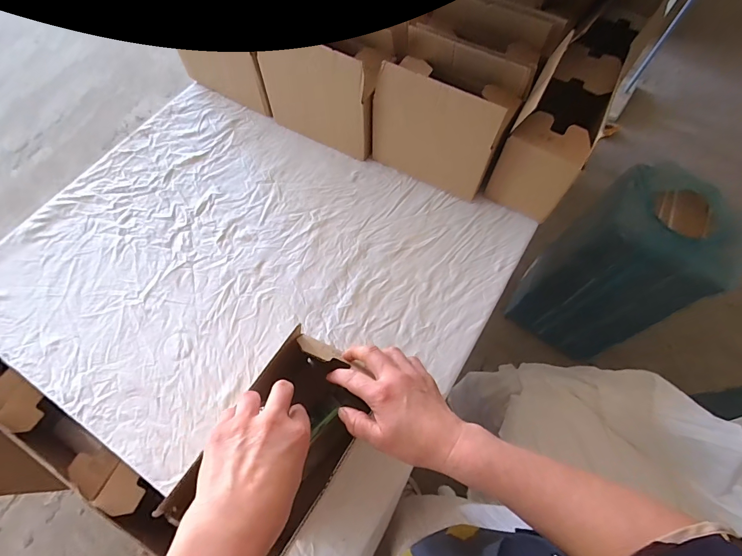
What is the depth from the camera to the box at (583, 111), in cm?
74.4
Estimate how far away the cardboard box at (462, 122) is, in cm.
74.5
